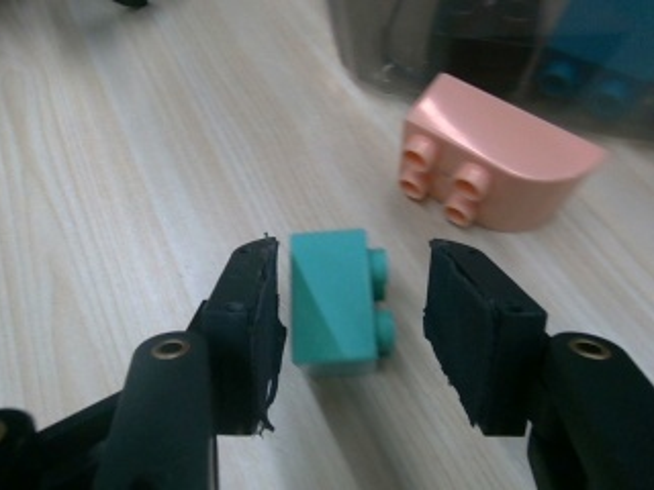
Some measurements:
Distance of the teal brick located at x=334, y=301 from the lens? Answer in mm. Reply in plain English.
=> Measured from the camera, the teal brick located at x=334, y=301 is 95 millimetres away.
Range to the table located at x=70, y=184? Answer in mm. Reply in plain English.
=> The table located at x=70, y=184 appears at a camera distance of 162 millimetres.
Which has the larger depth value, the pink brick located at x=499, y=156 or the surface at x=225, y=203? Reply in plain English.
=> Measured from the camera, the farther of the pink brick located at x=499, y=156 and the surface at x=225, y=203 is the surface at x=225, y=203.
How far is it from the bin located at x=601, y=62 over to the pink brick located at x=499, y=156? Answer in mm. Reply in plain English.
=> Measured in 3D, the distance from the bin located at x=601, y=62 to the pink brick located at x=499, y=156 is 49 millimetres.
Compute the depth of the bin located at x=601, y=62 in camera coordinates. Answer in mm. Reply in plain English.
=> In camera coordinates, the bin located at x=601, y=62 has a depth of 129 millimetres.
